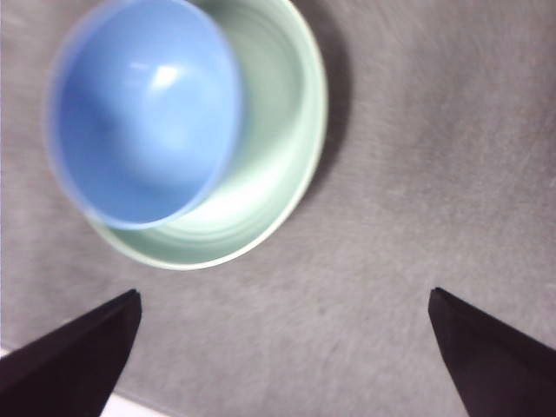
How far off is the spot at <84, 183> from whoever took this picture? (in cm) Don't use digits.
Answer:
Twenty-six centimetres
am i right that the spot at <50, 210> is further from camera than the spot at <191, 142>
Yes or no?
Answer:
Yes
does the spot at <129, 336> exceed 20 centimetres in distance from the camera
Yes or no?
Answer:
No
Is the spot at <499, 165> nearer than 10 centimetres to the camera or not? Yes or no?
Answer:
No
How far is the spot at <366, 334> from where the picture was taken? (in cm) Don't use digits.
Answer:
Twenty-five centimetres
